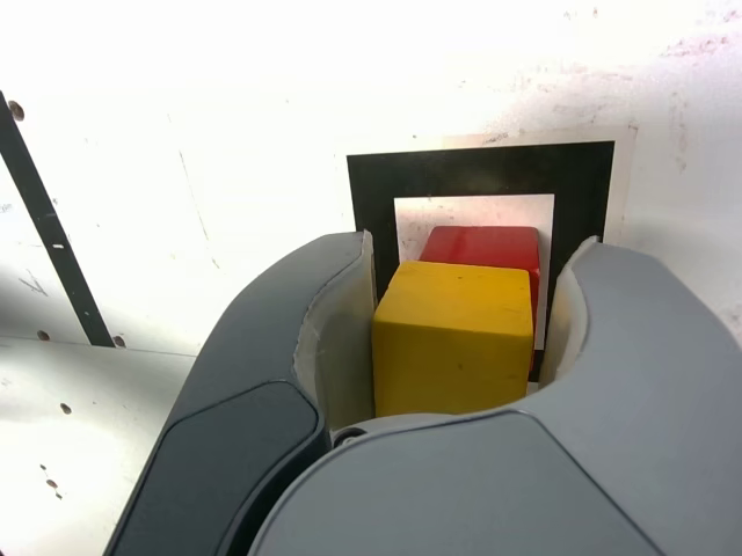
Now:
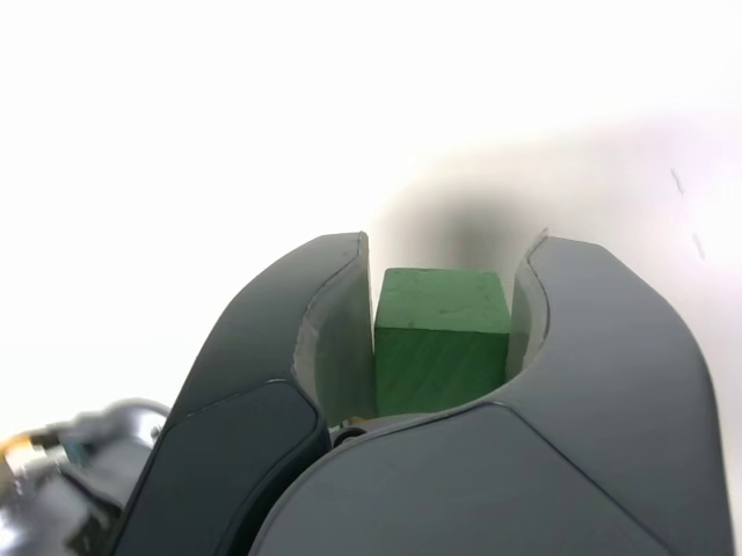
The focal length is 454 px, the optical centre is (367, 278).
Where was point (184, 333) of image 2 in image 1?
out of view
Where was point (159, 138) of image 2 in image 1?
out of view
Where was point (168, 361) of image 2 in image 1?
out of view
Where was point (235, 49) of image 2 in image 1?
out of view
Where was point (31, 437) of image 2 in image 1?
out of view
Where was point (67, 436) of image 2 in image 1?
out of view
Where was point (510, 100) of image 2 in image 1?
out of view
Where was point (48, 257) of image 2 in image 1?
out of view
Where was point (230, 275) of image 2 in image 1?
out of view
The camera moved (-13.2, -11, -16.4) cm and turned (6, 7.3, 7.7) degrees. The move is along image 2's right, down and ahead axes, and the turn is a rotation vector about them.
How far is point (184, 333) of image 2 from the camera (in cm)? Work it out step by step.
In image 1: out of view, so can't triangulate
Estimated depth ≈ 36.0 cm
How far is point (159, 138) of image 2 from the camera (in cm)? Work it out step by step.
In image 1: out of view, so can't triangulate
Estimated depth ≈ 30.2 cm
